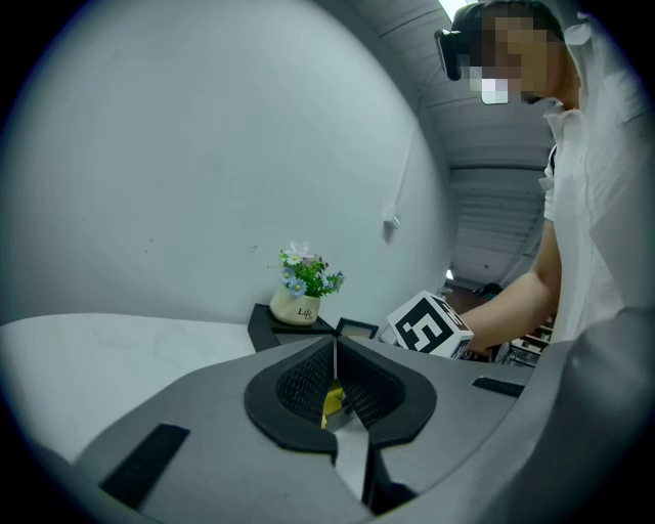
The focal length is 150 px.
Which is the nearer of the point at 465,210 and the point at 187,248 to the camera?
the point at 187,248

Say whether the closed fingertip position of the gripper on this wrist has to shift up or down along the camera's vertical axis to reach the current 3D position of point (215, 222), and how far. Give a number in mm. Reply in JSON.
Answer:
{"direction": "up", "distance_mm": 147}

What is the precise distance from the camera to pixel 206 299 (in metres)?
0.325

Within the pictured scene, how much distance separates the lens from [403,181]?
74.8 cm

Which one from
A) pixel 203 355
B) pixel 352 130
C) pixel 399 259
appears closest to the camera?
pixel 203 355

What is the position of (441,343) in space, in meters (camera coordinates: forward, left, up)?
(0.127, -0.114, -0.082)

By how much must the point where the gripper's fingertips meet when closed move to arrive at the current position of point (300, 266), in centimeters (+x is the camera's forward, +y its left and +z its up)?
(22.9, 7.2, 4.4)

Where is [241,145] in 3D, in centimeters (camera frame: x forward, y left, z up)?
(30.0, 21.9, 28.9)

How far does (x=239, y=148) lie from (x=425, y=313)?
0.494m

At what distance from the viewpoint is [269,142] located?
0.339 meters

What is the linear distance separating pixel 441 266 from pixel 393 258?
1223 millimetres

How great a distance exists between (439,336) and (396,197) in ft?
2.508

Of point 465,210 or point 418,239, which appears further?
point 465,210

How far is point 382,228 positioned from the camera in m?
0.703

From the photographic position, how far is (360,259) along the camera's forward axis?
64.9 cm

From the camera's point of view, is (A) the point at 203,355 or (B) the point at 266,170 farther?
(B) the point at 266,170

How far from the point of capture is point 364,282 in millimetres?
703

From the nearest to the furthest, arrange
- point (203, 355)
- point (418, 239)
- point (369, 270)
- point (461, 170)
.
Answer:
1. point (203, 355)
2. point (369, 270)
3. point (418, 239)
4. point (461, 170)

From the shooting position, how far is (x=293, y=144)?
378mm

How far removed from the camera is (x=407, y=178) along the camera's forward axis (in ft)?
2.531

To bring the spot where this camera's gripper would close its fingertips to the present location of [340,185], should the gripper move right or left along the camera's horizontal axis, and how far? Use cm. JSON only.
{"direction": "right", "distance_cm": 2.9}

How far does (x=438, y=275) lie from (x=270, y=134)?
1948mm

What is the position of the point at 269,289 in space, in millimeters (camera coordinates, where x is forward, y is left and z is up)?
(429, 173, -78)

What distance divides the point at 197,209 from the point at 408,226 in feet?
3.214

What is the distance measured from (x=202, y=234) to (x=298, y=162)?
0.323 meters

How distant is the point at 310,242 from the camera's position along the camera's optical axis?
485 millimetres

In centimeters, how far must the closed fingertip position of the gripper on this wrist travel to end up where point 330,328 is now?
33.6
